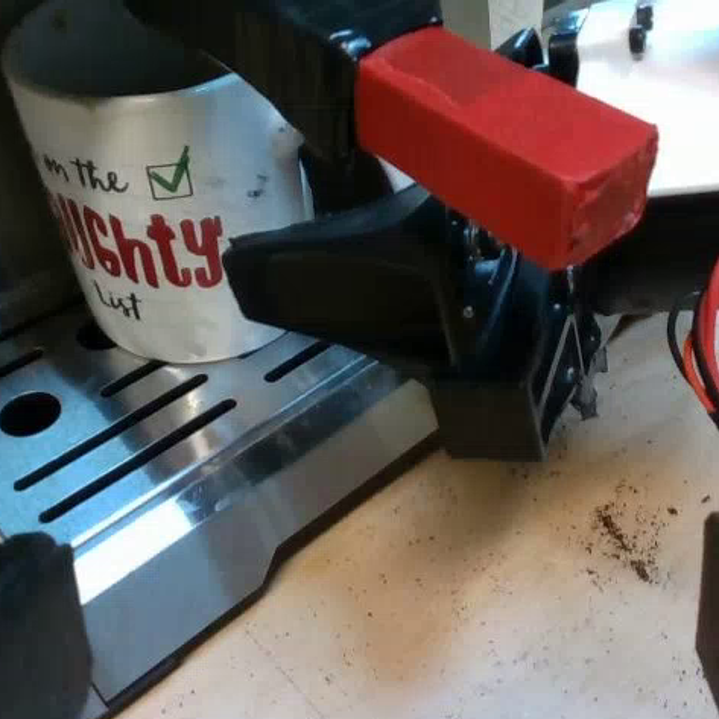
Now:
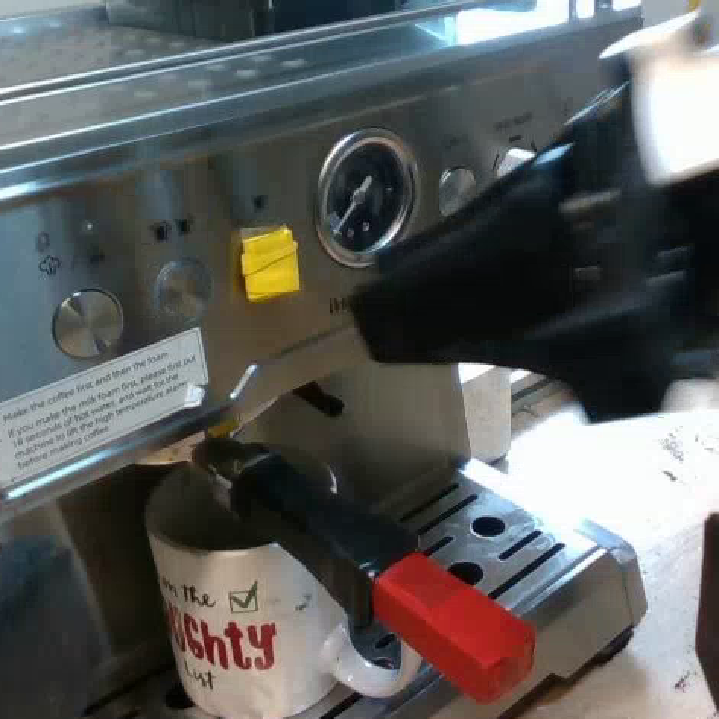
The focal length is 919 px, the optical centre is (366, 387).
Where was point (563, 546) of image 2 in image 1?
hidden
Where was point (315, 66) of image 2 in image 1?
out of view
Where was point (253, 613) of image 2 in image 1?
[186, 200]
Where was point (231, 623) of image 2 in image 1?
[156, 218]
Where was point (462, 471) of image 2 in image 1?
hidden
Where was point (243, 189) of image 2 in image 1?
out of view
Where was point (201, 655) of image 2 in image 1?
[117, 271]
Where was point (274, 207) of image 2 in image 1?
out of view
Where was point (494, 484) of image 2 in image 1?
hidden
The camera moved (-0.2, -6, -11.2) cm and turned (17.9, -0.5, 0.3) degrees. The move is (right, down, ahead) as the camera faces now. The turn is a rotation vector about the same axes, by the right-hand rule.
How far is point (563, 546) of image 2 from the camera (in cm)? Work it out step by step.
In image 1: hidden, so can't triangulate
Depth ≈ 48.5 cm
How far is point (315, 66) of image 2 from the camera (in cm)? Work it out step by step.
In image 1: out of view, so can't triangulate
Depth ≈ 28.7 cm
